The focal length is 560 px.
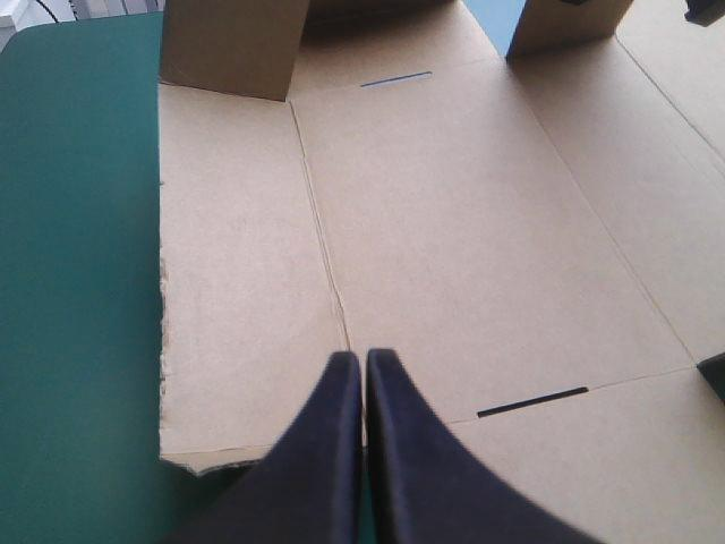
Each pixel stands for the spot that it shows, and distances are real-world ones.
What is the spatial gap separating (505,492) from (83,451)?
272 mm

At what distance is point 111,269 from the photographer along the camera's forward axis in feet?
1.228

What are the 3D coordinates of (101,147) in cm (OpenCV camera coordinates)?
(-21.9, -8.2, 48.3)

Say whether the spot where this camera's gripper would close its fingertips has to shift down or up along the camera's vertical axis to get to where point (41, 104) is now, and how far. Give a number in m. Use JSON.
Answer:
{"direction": "up", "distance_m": 0.166}

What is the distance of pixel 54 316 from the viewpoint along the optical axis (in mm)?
347

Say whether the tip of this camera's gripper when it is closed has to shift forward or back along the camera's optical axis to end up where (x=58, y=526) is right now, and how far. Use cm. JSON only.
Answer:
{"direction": "forward", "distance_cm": 13.4}

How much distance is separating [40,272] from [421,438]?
368 mm

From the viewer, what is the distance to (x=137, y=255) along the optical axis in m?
0.383

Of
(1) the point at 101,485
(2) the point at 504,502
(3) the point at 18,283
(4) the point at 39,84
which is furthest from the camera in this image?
(4) the point at 39,84

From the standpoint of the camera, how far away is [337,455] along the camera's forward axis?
7.8cm

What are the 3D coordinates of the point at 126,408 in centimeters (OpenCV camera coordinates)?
(-12.1, 8.6, 29.7)

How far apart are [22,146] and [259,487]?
518 millimetres

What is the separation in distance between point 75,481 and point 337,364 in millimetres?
226

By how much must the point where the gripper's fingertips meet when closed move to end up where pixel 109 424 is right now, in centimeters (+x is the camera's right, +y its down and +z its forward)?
(-12.9, 6.1, 17.0)

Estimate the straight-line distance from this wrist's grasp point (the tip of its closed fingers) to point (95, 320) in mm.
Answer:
275

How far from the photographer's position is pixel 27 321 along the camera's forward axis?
34.5cm

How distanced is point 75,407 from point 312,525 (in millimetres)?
284

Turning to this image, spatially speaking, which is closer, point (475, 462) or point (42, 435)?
point (475, 462)

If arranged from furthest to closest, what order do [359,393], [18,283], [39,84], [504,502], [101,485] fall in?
[39,84] > [18,283] > [101,485] > [359,393] > [504,502]

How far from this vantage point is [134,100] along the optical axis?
542mm

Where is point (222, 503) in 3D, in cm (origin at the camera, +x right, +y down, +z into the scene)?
(-1.6, 3.1, 6.7)

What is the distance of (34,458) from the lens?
0.279 metres

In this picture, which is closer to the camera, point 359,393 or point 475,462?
point 475,462

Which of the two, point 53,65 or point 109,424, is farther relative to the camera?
point 53,65

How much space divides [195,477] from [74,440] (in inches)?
2.74

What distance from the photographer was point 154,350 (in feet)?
1.059

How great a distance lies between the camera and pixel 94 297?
357 millimetres
